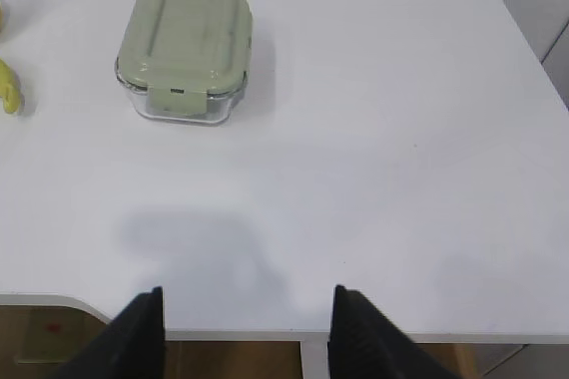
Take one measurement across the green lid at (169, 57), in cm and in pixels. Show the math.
Real span ≈ 10.4 cm
Opposite edges: (118, 57), (249, 57)
Span in pixels = 249 - 118 = 131 px
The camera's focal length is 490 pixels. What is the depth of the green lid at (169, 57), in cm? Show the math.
Distance from the camera = focal length × real span / span in pixels = 490 × 10.4 / 131 = 38.9 cm
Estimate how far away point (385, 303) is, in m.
0.344
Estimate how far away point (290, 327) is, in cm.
32.8
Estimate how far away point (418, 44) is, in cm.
52.6
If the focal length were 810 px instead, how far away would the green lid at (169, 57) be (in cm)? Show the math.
Distance from the camera = focal length × real span / span in pixels = 810 × 10.4 / 131 = 64.3 cm
